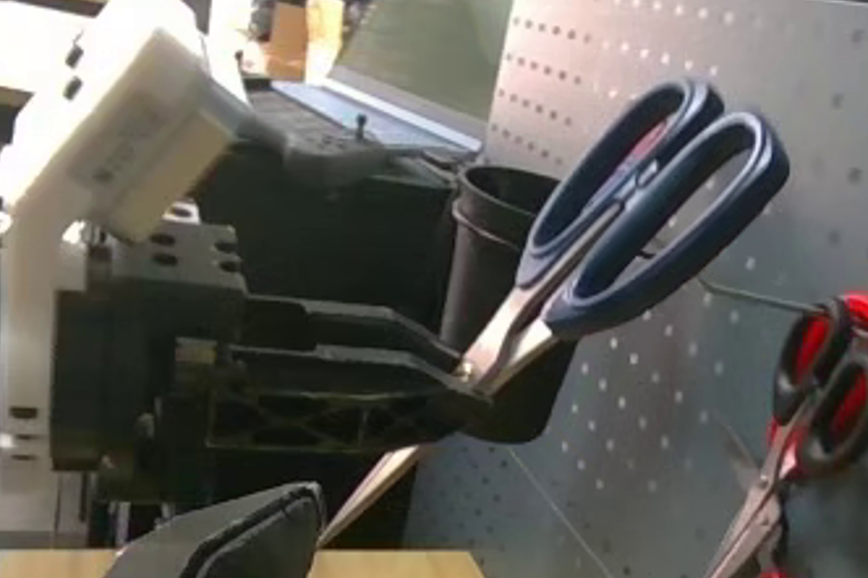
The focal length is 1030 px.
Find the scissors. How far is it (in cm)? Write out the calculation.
Pixel: (589, 275)
Edge pixels: (471, 383), (741, 113)
Apparent size = √((741 - 471)² + (383 - 113)²) = 382 px
True size ≈ 10.2 cm
Distance from the camera = focal length × true size / apparent size = 1030 × 10.2 / 382 = 27.5 cm
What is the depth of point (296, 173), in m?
0.803
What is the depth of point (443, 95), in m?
1.034
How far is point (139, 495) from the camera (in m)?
0.250
